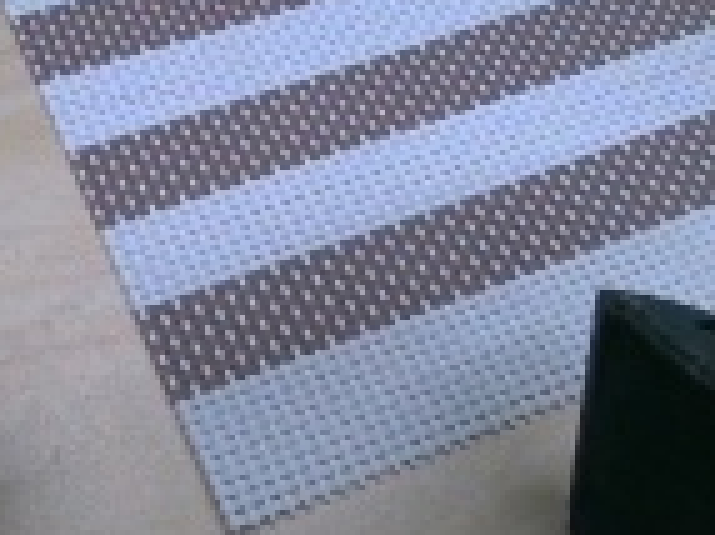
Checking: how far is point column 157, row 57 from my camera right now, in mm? 134mm
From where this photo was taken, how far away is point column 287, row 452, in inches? 4.3in
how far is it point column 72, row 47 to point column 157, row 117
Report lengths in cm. 1.5cm
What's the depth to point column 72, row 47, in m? 0.133m
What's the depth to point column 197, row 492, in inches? 4.2in
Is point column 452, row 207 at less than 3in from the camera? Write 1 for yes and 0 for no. 0
